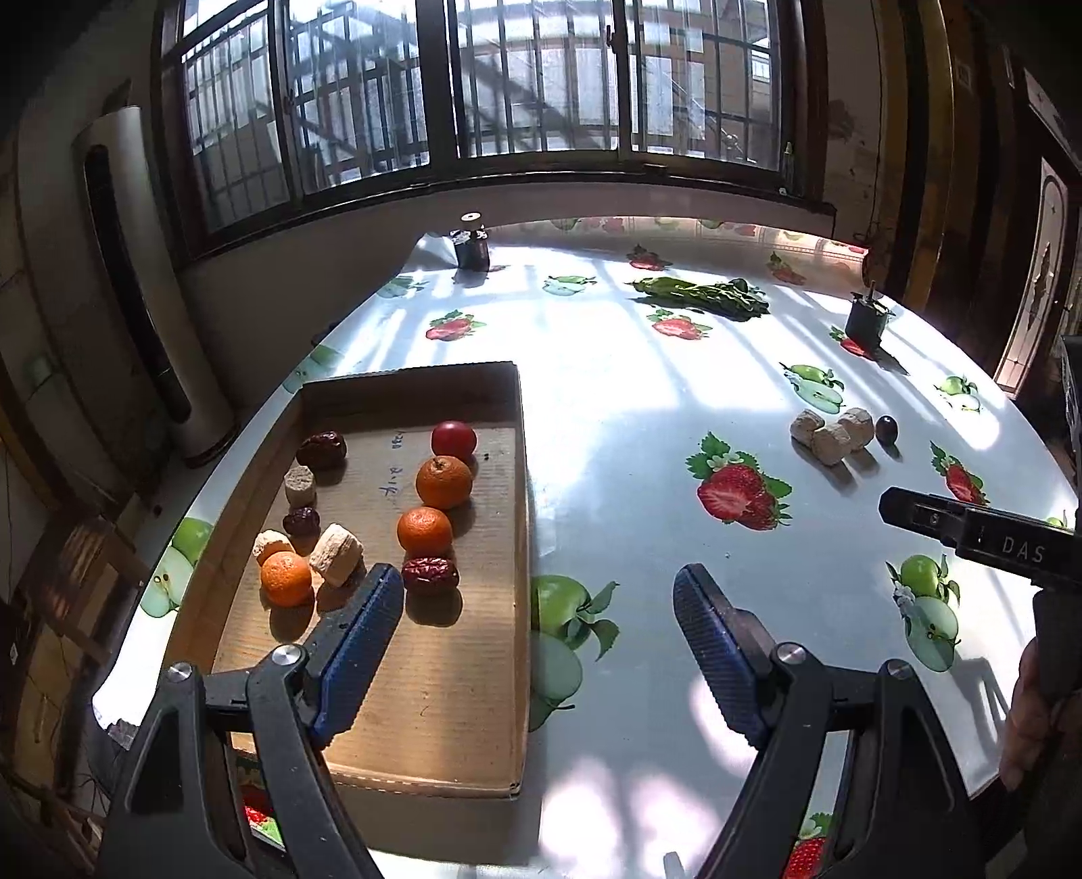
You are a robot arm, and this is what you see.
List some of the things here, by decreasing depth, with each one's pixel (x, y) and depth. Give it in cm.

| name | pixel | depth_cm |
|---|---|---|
| green leafy vegetable | [735, 299] | 46.5 |
| dried red date | [326, 449] | 28.5 |
| red round fruit | [456, 439] | 28.2 |
| dark brown round fruit | [886, 427] | 27.8 |
| orange tangerine | [442, 482] | 24.6 |
| dried red date | [304, 521] | 24.0 |
| orange tangerine | [421, 531] | 21.8 |
| dried red date | [429, 575] | 20.5 |
| orange tangerine | [286, 577] | 19.7 |
| cardboard box tray | [444, 713] | 16.7 |

